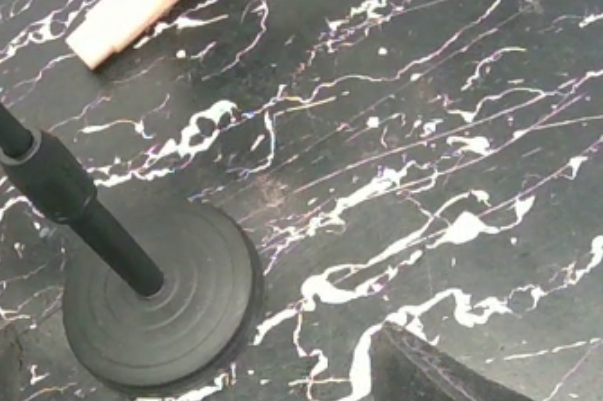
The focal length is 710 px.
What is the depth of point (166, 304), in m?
0.356
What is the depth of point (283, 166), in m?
0.392
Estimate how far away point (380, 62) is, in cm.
40.2
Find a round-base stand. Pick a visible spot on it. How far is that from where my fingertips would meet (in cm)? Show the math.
Where the fingertips would meet: at (191, 340), depth ≈ 14.9 cm
Round-base stand: at (155, 346), depth ≈ 35.2 cm
Forward = object depth - fingertip depth = 35.2 - 14.9 = 20.3 cm
Right of the fingertips ≈ -2.0 cm
Down from the fingertips ≈ 3.0 cm
Total distance = √(forward² + right² + down²) = √(20.3² + (-2.0)² + 3.0²) = 20.6 cm
